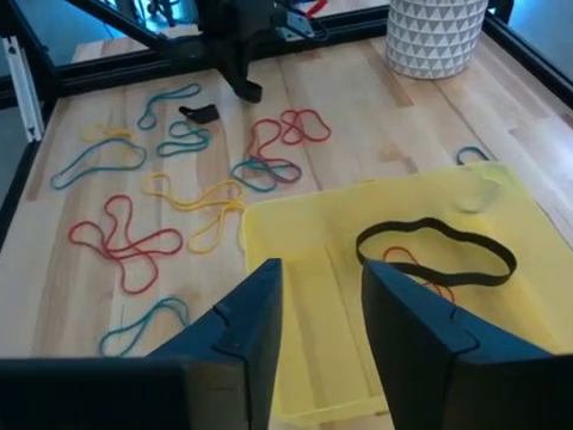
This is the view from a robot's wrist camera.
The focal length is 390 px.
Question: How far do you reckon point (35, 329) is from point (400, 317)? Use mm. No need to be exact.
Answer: about 409 millimeters

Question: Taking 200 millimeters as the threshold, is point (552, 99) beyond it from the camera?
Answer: yes

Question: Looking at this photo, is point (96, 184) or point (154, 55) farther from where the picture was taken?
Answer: point (154, 55)

